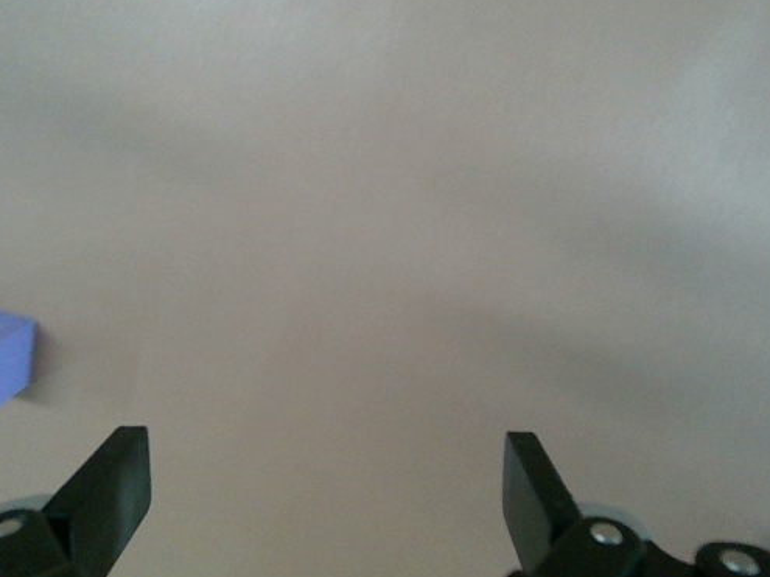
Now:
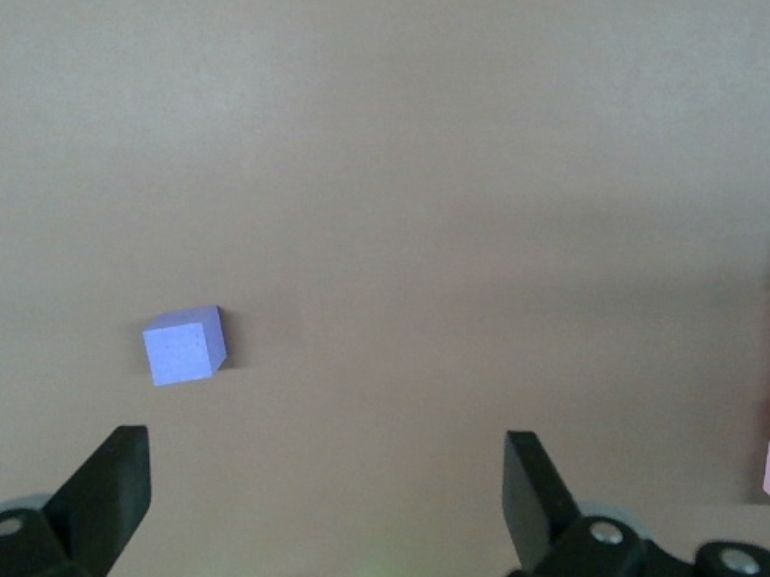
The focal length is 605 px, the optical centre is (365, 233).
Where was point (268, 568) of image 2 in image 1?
out of view
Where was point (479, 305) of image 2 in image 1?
[364, 459]
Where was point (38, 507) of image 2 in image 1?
on the gripper
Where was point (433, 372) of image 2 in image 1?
[275, 509]
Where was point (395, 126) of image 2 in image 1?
[346, 198]
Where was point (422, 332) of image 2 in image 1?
[280, 459]
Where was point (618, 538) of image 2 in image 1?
on the gripper
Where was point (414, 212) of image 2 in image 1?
[327, 315]
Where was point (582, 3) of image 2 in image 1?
[669, 142]
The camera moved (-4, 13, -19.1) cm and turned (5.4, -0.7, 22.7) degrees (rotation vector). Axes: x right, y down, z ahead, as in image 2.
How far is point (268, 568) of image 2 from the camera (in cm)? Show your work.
Same point in image 1: out of view, so can't triangulate
Depth by eye: about 71.1 cm
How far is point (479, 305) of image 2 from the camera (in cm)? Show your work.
Same point in image 1: (364, 459)
Lens distortion: small
Corrected for the turn = (364, 459) rotated by (-5.4, 0.7, -22.7) degrees = (474, 506)
Shift in y = 506 - 305 = 201 px
Pixels from centre = 506 - 233 = 273 px
Depth = (focal length * move down - pixels from centre * move ahead) / shift = (605 * 13 - 273 * (-19.1)) / 201 = (7865 - (-5214.3)) / 201 = 13079.3 / 201 = 65.1 cm
